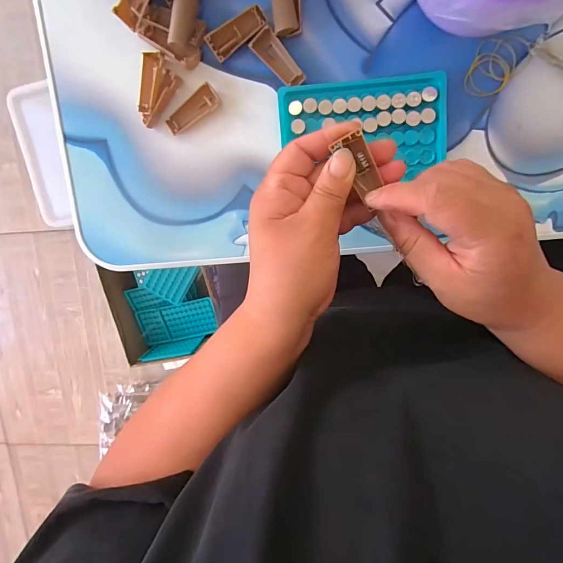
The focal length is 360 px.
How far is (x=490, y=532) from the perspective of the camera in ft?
0.56

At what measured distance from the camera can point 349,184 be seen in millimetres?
213

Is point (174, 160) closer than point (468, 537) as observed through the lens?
No

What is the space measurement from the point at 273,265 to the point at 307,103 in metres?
0.15

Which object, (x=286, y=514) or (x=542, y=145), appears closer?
(x=286, y=514)

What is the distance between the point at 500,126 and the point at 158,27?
0.946 feet

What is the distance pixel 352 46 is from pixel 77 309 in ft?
3.09

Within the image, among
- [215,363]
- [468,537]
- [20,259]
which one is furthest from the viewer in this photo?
[20,259]

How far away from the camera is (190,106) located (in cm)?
29.3

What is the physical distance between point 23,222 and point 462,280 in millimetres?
1011

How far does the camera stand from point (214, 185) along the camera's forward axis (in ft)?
1.03

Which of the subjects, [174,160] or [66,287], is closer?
[174,160]

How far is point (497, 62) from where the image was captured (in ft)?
0.86

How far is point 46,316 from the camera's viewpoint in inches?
37.95

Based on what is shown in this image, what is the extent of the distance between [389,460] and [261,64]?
0.29m

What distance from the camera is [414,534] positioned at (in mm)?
172

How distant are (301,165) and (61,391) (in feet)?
3.52

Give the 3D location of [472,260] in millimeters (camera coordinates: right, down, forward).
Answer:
(104, -12, 191)

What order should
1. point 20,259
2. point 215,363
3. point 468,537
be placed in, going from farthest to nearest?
point 20,259, point 215,363, point 468,537

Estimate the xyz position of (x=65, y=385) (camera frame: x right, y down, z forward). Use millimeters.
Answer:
(-583, 275, 1013)

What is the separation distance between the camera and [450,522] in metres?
0.17

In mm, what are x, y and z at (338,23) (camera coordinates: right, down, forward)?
(46, -207, 269)

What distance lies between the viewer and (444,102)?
267 mm
